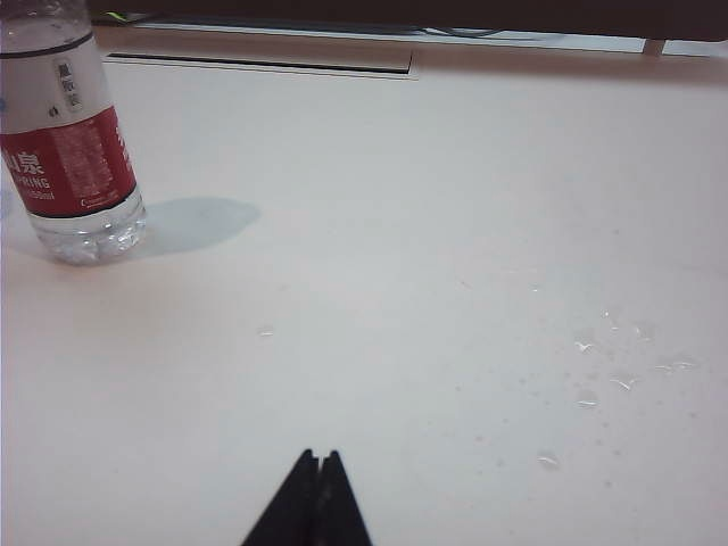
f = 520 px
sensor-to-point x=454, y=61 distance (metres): 0.66
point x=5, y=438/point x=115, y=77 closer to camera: point x=5, y=438
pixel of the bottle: x=72, y=137
